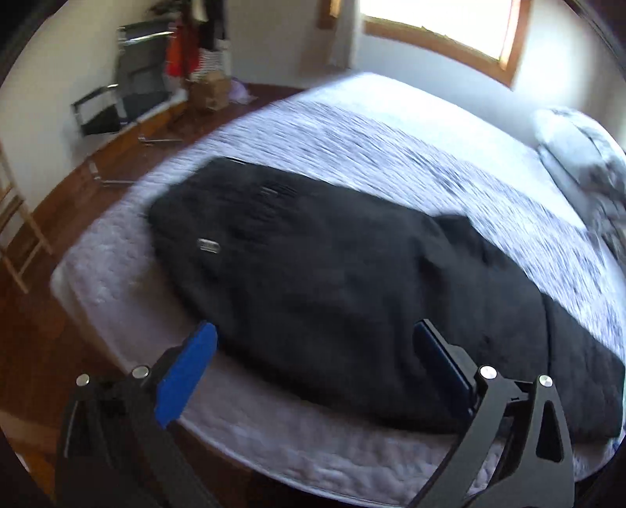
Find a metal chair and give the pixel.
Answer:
[129,93]

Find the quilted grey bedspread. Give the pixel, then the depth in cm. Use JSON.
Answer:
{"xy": [352, 129], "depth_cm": 53.5}

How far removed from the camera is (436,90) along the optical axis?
141.7cm

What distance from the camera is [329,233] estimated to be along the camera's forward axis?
24.2 cm

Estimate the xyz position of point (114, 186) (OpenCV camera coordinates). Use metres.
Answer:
(-1.262, -0.444, 1.079)

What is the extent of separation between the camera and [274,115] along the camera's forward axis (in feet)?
1.82

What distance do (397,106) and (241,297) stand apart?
99.8 centimetres

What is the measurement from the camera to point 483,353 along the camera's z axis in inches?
7.40

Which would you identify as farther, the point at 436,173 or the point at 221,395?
the point at 436,173

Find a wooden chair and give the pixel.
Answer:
(35, 229)

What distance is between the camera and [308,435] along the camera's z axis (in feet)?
0.51

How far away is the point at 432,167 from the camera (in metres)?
0.47

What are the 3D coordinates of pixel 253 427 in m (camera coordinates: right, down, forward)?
(-0.049, 0.137, 0.154)

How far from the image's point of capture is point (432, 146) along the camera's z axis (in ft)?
1.94

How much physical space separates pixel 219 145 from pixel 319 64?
1924mm

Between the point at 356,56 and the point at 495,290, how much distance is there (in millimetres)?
2049

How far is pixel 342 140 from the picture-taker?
476 mm

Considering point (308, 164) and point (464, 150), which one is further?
point (464, 150)

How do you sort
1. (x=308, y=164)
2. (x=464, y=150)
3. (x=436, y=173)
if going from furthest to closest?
(x=464, y=150) → (x=436, y=173) → (x=308, y=164)

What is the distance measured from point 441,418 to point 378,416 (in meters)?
0.06
